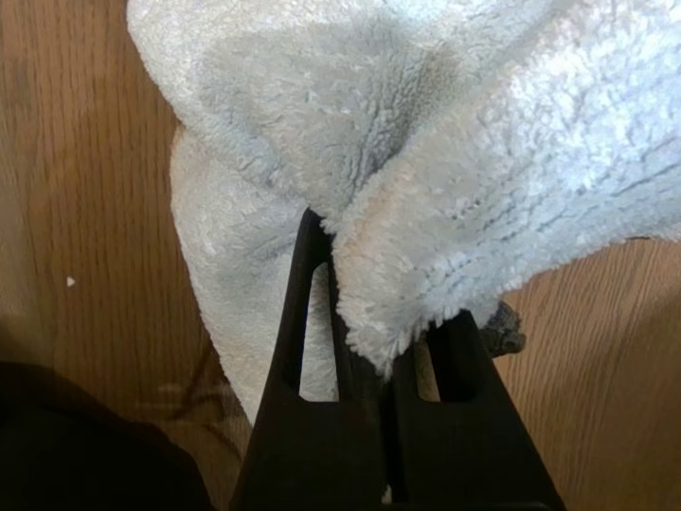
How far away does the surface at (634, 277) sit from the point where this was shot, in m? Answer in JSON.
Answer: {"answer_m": 0.510}
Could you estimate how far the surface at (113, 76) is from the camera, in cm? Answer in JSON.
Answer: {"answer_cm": 42.5}
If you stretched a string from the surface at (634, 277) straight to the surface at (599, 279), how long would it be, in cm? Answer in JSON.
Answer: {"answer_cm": 2.9}
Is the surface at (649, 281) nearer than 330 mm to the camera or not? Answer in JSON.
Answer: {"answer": false}
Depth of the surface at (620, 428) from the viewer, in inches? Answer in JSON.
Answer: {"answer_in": 22.8}
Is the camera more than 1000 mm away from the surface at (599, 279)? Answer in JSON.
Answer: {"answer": false}
